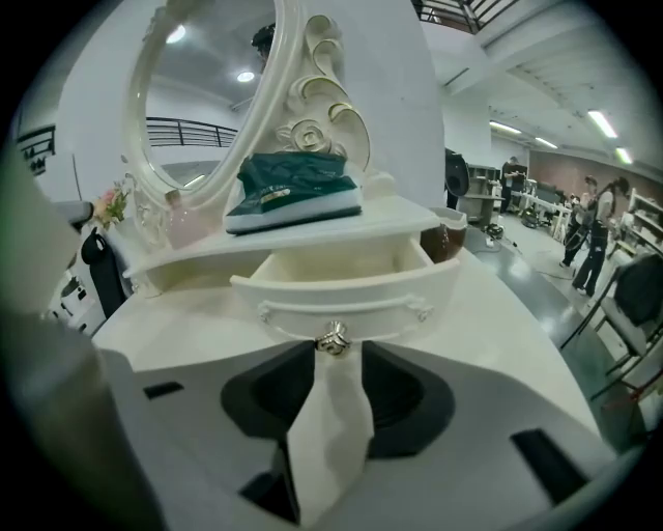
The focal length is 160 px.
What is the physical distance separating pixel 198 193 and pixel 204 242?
12.2cm

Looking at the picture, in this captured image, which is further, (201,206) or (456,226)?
(201,206)

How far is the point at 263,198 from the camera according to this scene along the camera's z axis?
138 millimetres

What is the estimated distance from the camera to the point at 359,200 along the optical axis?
0.481 feet

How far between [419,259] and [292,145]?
23.6cm

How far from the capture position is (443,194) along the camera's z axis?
25.9cm

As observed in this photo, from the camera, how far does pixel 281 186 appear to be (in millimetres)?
137

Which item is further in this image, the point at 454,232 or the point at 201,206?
the point at 201,206

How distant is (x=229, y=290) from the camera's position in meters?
0.236

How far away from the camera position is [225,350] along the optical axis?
0.143 metres

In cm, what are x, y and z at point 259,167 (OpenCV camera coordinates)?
(-8.4, -10.7, 14.8)

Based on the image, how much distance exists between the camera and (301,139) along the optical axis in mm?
183

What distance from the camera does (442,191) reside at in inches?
10.05

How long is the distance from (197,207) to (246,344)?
289mm

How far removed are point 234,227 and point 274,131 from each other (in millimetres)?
166

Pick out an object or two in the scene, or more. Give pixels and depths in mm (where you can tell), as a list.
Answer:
- green pouch (296, 186): 142 mm
- small drawer (342, 290)

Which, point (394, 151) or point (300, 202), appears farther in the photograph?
point (394, 151)

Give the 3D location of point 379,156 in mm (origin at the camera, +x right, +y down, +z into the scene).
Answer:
(75, -182, 228)
